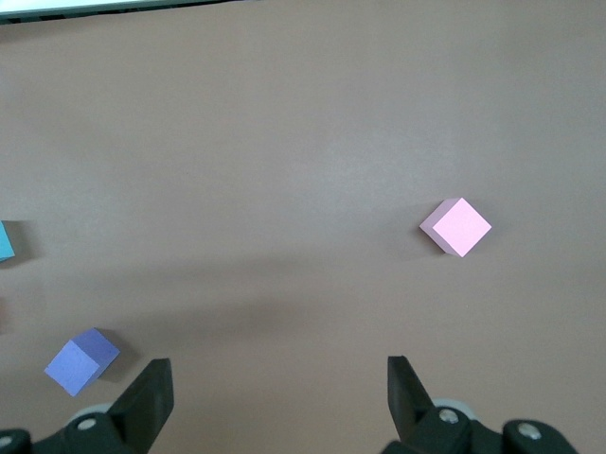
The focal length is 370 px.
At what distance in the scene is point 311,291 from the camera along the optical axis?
58.1 cm

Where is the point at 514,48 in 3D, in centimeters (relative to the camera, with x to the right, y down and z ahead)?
(32.1, -27.6, 55.7)

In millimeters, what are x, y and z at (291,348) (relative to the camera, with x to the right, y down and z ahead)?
(-23, 192, 585)

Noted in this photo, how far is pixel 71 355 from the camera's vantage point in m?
0.526

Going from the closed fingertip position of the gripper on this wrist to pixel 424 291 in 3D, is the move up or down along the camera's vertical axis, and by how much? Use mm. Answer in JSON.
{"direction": "down", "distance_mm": 40}

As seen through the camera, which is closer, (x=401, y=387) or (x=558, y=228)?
(x=401, y=387)

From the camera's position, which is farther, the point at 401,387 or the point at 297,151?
the point at 297,151

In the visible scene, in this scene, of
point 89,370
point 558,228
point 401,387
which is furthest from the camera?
point 558,228

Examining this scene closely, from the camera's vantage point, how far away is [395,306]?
1.900 feet

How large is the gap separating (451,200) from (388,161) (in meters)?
0.110

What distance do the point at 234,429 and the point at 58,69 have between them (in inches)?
25.35

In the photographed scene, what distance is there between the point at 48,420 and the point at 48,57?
0.590 metres

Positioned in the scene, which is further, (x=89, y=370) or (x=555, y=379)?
(x=555, y=379)

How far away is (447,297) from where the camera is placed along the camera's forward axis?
577 millimetres

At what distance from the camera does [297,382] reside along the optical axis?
0.588 m

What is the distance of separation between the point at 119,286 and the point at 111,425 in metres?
0.543

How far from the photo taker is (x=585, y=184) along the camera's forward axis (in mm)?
562

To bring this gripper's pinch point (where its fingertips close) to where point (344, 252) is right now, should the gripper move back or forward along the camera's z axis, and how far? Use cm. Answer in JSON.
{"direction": "forward", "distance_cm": 41.3}

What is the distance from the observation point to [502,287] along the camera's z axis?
574mm

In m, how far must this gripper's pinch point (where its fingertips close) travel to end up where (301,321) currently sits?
0.428

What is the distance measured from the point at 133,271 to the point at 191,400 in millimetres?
230

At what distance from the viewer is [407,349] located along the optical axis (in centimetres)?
58.1

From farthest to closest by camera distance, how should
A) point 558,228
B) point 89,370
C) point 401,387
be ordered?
point 558,228 > point 89,370 > point 401,387

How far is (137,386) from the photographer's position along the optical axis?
124mm

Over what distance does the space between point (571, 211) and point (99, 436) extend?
0.668m

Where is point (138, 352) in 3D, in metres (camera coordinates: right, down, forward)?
(-0.271, 0.201, 0.591)

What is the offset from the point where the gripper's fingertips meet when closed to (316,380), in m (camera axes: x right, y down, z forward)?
(0.029, 0.185, 0.423)
